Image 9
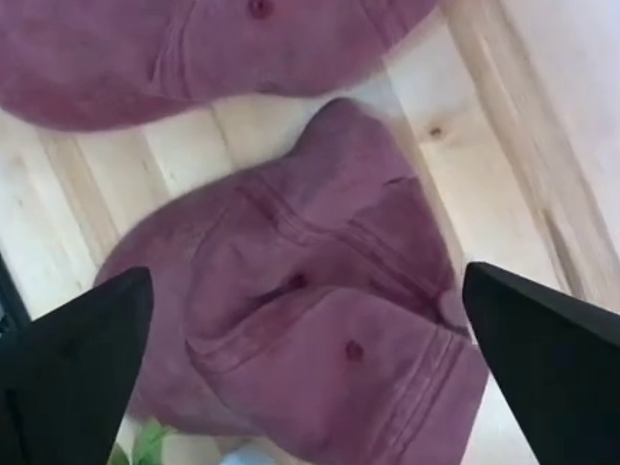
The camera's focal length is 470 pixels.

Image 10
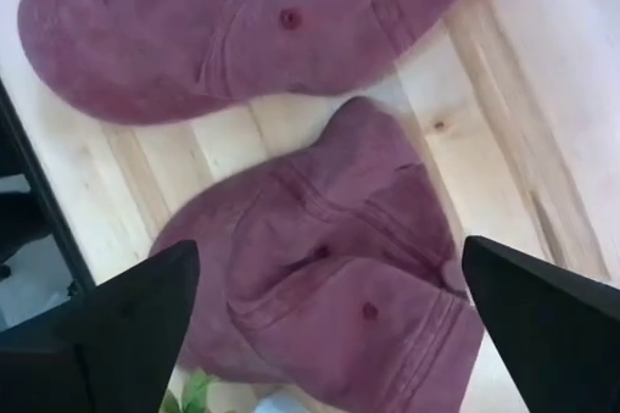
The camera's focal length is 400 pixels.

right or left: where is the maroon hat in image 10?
left
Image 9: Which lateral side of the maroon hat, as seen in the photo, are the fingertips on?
right
